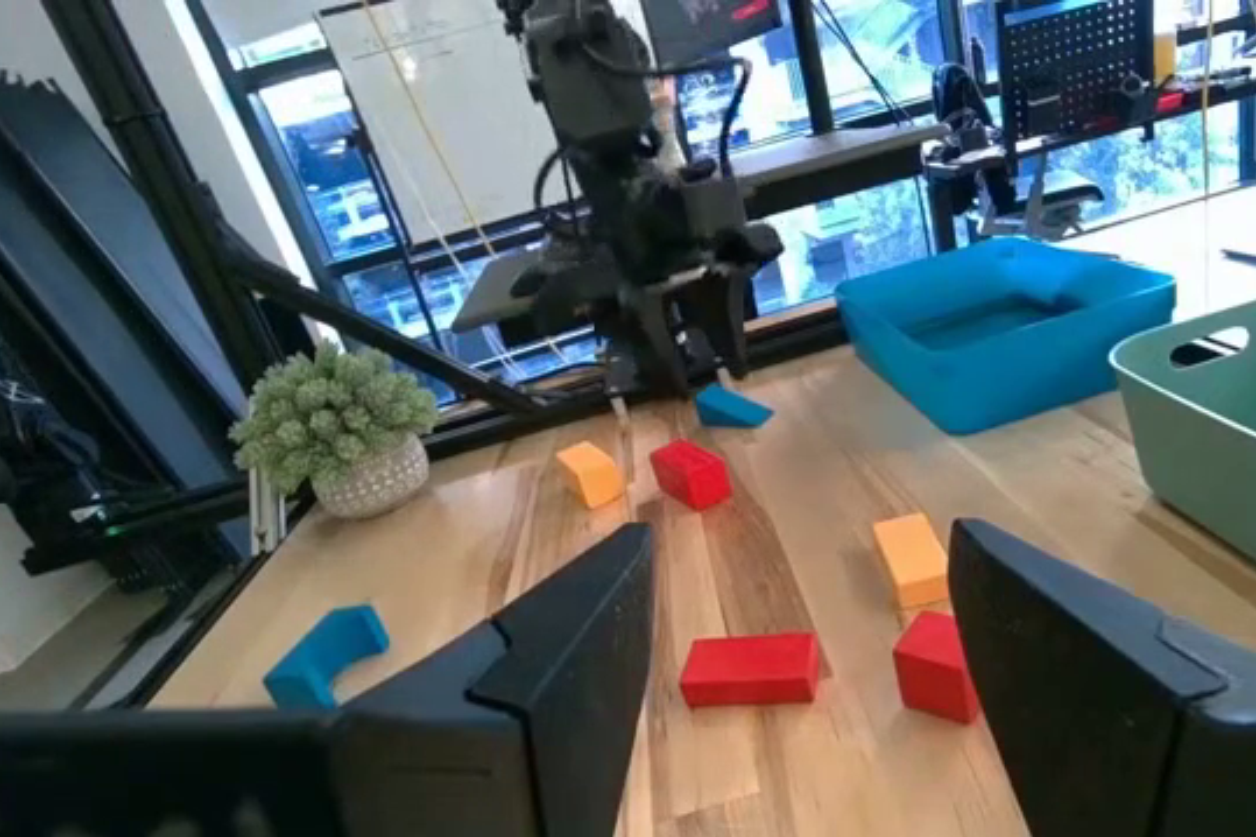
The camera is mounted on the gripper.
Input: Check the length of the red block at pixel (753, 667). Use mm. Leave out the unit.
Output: 62
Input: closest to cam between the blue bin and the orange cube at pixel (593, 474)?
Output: orange cube
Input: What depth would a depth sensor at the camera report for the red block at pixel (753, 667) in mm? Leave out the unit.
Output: 339
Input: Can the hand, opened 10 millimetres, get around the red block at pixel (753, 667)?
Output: no
